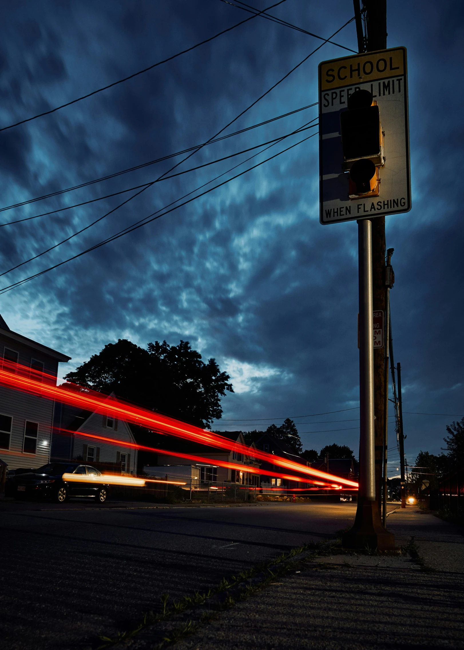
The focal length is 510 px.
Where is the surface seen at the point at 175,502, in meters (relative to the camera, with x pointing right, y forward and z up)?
(-2.82, 25.81, -8.89)

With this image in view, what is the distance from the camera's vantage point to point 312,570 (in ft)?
15.7

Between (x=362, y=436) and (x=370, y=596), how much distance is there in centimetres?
258

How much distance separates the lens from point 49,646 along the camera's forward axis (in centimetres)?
270

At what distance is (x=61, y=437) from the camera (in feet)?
114

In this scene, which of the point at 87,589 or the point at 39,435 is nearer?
the point at 87,589

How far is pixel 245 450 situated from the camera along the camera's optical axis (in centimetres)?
6034

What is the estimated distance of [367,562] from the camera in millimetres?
5168

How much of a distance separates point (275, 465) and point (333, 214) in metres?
75.6

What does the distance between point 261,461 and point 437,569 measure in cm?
7002

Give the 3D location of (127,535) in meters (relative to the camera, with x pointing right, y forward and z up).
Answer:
(-1.61, 7.88, -3.22)

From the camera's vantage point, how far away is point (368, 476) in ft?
20.0

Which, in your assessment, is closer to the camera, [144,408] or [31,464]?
[31,464]

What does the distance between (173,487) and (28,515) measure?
742 inches

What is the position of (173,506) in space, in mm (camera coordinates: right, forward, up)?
(-2315, 20344, -7189)

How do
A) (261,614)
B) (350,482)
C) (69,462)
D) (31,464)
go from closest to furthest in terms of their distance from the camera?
(261,614), (69,462), (31,464), (350,482)

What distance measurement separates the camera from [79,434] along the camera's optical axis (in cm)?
3475

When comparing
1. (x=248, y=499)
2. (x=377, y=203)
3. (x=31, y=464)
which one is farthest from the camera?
(x=248, y=499)

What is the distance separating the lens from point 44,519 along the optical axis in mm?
10375

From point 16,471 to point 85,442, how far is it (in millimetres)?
17205

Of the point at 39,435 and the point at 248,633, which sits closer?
the point at 248,633

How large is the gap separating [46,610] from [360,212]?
16.9ft

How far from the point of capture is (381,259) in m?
8.59
